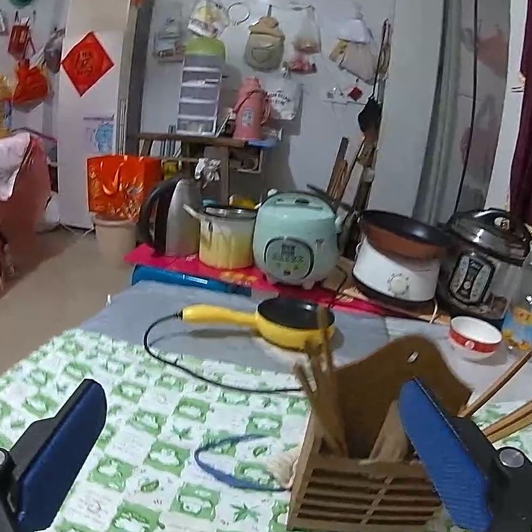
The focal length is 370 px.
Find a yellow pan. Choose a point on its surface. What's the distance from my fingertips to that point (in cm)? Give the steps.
Where the fingertips would meet: pixel (253, 374), depth ≈ 13.1 cm
Yellow pan: pixel (283, 321), depth ≈ 65.1 cm
Ahead = object depth - fingertip depth = 65.1 - 13.1 = 52.0 cm
Right of the fingertips ≈ 5.3 cm
Down from the fingertips ≈ 4.0 cm
Total distance = √(ahead² + right² + down²) = √(52.0² + 5.3² + 4.0²) = 52.4 cm
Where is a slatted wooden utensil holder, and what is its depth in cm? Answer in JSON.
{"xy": [349, 494], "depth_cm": 26.0}
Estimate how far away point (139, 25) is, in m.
1.953
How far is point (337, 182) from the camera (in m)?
2.281
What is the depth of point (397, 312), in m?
0.846
